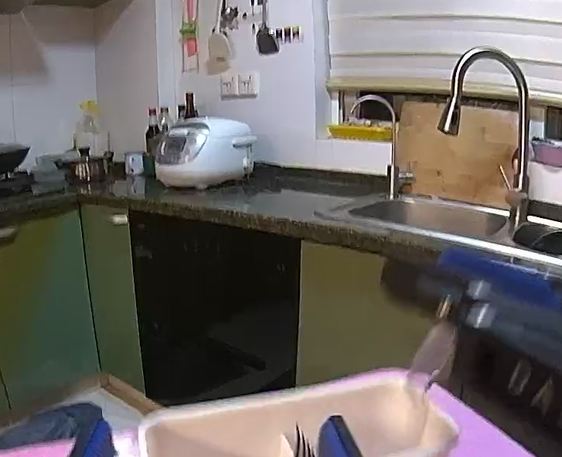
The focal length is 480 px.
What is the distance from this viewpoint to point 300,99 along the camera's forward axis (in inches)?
64.15

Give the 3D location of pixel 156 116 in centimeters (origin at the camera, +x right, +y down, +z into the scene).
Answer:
(-48.6, -46.3, 184.4)

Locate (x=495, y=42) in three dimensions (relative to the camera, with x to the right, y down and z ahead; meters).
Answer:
(0.658, -0.580, 1.267)

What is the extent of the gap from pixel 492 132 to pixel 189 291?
97.6 cm

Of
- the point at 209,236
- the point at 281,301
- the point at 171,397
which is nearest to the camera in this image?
the point at 281,301

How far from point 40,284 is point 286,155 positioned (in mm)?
965

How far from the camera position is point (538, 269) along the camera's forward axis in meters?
0.74

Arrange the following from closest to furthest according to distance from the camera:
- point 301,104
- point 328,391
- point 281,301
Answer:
point 328,391 < point 281,301 < point 301,104

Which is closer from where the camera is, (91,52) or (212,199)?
(212,199)

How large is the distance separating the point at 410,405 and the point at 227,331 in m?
1.02

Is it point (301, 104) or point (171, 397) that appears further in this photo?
point (301, 104)

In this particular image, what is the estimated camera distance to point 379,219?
3.533ft

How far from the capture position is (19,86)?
1.81 meters

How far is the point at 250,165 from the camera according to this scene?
5.049ft

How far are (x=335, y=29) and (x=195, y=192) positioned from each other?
2.526 feet

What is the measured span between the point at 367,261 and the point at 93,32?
1873mm

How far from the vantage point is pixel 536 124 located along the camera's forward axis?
127.7 cm

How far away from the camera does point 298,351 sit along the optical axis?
1.09m

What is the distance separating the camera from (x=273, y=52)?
1657mm

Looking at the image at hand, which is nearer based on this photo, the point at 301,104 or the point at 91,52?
the point at 301,104

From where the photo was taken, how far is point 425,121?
54.52 inches

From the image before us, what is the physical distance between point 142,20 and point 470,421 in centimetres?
197.5

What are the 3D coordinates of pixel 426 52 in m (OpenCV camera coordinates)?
(0.471, -0.572, 1.406)
